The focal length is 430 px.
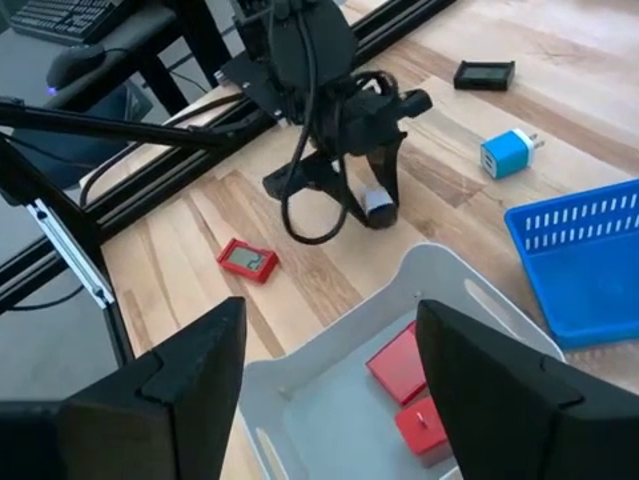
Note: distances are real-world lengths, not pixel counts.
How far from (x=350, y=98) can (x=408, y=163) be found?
0.534 feet

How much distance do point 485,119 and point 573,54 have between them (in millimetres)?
136

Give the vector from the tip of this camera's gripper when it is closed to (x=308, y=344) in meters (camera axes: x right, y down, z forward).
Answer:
(-0.013, 0.065, 0.238)

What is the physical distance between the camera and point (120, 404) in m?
0.055

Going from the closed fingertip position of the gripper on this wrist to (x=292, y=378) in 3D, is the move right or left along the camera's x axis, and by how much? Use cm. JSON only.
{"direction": "left", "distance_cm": 2.7}

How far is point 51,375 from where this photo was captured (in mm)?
1697

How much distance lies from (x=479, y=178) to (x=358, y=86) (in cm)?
17.8

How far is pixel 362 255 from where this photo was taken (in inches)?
17.68

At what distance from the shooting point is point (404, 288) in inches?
14.53

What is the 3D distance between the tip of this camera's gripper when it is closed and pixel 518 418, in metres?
0.050

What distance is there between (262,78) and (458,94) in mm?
292

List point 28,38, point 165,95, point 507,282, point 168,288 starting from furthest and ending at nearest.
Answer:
point 165,95, point 28,38, point 168,288, point 507,282

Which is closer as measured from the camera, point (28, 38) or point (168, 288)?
point (168, 288)

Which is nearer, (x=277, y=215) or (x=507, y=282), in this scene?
(x=507, y=282)

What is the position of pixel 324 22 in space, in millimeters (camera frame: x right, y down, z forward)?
(3, -158, 314)

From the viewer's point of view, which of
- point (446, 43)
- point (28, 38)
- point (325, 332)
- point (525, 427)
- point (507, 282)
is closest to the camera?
point (525, 427)

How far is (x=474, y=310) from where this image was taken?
338 millimetres

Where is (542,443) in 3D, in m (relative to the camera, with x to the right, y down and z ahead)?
(0.032, 0.029, 0.063)

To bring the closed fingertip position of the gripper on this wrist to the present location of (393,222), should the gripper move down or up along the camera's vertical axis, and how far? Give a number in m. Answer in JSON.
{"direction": "up", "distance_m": 0.038}

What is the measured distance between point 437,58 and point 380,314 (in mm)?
403

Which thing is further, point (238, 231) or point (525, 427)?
point (238, 231)

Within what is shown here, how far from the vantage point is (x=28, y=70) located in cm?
88.8

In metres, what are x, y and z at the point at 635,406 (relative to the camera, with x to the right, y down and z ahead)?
(0.043, 0.022, 0.060)

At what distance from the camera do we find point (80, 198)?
65.3 cm

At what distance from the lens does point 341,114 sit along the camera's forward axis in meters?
0.363

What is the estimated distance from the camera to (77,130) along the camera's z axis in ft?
1.573

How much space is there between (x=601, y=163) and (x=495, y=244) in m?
0.133
